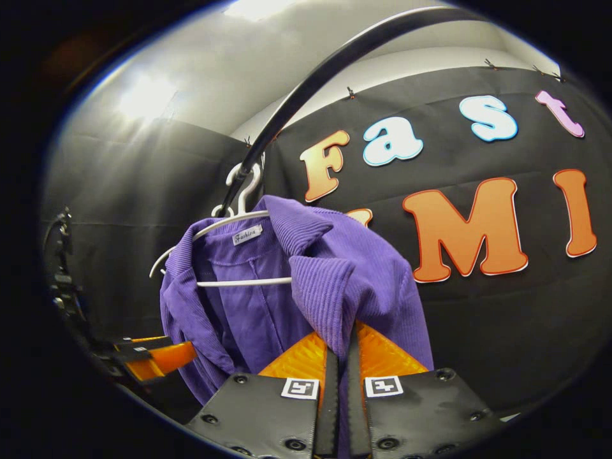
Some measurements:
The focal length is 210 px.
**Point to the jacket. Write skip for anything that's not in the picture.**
337,287

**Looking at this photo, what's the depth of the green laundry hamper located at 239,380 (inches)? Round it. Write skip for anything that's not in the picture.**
skip

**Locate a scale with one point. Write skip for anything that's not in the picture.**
skip

